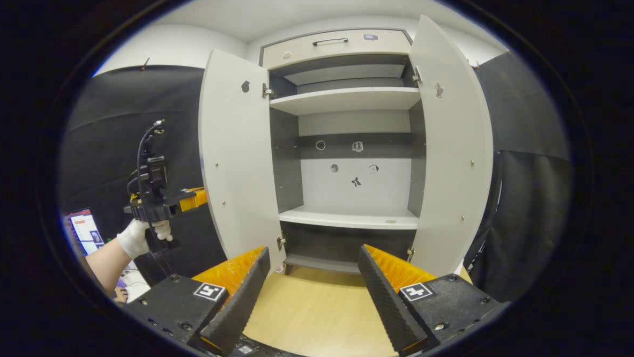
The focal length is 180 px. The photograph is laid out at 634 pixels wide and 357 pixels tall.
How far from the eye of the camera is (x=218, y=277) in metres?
0.079

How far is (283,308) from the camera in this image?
0.480 meters

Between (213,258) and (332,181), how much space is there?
109.1cm

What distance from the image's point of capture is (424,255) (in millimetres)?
326

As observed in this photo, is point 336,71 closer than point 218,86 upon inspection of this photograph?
No

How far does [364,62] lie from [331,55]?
12.9 cm

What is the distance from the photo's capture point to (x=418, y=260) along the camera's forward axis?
14.14 inches

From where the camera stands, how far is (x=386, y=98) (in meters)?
0.450

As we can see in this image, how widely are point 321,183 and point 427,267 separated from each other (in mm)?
637

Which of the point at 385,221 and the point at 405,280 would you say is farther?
the point at 385,221

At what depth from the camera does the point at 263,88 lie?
1.537ft

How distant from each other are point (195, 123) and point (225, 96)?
2.734 ft

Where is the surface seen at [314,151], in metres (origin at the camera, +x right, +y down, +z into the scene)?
(-0.012, -0.147, 0.812)

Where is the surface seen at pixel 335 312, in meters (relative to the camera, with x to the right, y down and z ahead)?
(0.076, 0.567, 0.453)

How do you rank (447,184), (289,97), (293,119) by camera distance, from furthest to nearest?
(293,119) → (289,97) → (447,184)

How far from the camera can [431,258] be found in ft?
0.928

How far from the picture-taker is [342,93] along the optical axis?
42.0 cm
